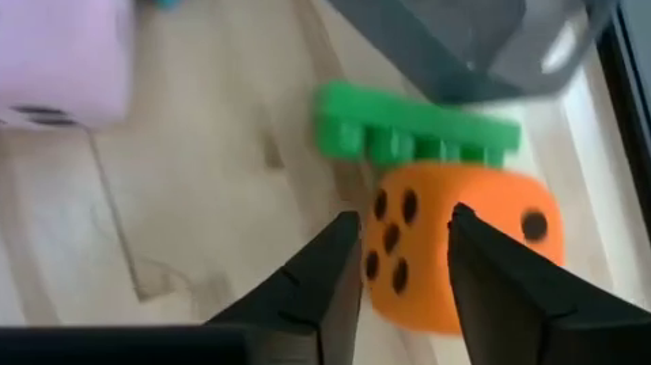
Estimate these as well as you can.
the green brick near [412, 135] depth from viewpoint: 252 millimeters
